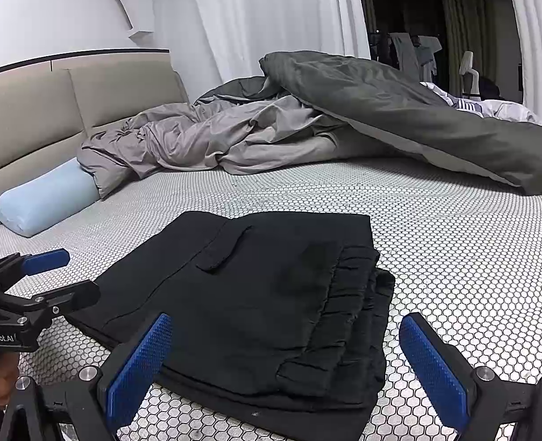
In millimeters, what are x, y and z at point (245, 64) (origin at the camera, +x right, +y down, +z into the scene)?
(-186, -1088, 1678)

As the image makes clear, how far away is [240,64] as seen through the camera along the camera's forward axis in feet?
5.527

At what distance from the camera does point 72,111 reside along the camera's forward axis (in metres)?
1.054

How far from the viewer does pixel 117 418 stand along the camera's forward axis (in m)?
0.051

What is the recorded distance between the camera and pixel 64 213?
66.4cm

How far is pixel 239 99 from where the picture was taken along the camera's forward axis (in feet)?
3.145

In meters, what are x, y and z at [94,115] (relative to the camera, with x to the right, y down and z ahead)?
(-0.950, -0.573, 1.163)

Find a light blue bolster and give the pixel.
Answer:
(47,197)

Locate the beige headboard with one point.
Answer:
[29,110]

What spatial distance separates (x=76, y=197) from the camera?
27.91 inches

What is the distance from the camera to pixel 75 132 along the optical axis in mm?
1083

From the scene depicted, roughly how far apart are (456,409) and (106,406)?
0.097 m

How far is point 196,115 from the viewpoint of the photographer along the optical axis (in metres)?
0.967
